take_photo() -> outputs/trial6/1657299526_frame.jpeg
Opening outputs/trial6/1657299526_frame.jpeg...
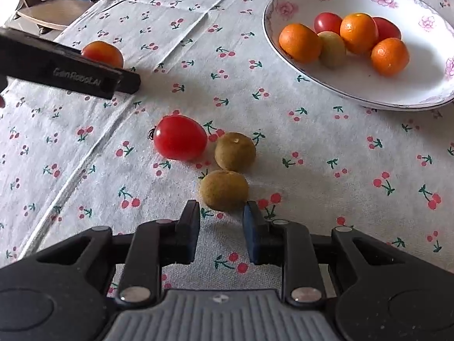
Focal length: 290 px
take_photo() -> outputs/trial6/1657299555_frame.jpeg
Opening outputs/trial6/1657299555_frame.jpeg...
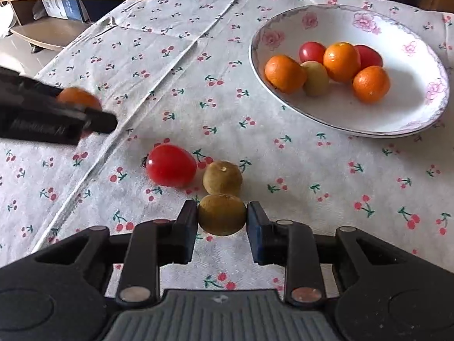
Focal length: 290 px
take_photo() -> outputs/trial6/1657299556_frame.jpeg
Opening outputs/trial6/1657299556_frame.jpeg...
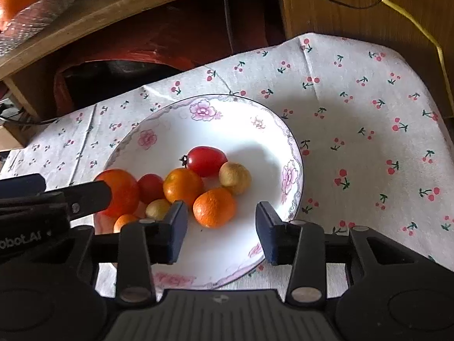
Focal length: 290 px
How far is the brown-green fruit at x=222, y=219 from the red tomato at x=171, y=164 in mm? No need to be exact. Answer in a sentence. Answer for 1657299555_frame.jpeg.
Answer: Going straight from the brown-green fruit at x=222, y=219 to the red tomato at x=171, y=164 covers 71 mm.
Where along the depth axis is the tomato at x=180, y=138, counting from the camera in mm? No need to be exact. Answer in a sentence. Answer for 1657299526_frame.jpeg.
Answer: Relative to the camera, the tomato at x=180, y=138 sits at a depth of 184 mm.
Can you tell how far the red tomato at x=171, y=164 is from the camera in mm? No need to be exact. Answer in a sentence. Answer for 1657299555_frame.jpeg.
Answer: The scene depth at the red tomato at x=171, y=164 is 195 mm.
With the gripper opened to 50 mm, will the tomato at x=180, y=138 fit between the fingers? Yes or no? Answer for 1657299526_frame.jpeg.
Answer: Yes.
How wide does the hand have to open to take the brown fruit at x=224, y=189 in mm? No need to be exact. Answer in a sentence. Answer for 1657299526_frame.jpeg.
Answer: Side to side, the width of the brown fruit at x=224, y=189 is about 27 mm.
